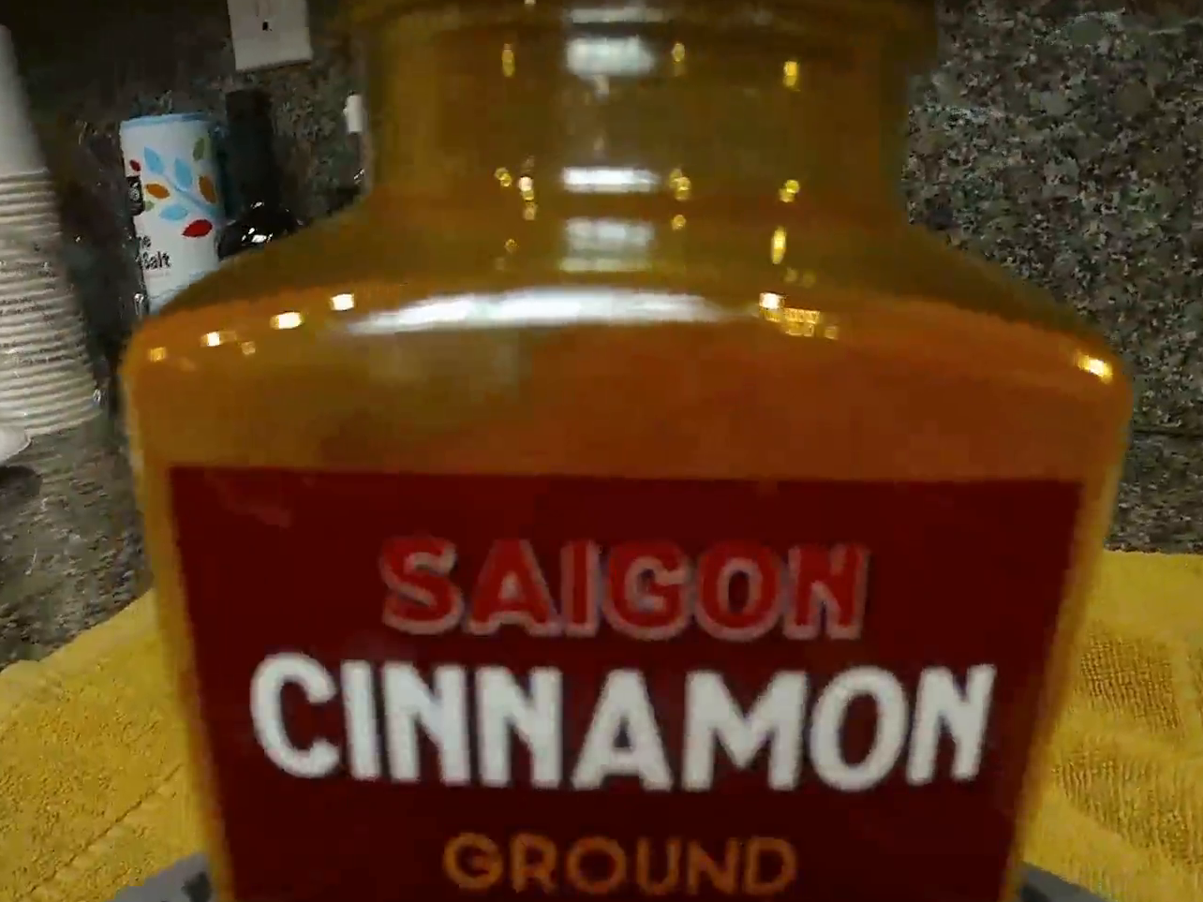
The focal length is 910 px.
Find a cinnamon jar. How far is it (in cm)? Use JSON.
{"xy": [618, 461], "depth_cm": 6.1}
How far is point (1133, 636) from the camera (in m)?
0.292
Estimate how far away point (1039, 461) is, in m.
0.063
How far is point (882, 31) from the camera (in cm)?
6.7
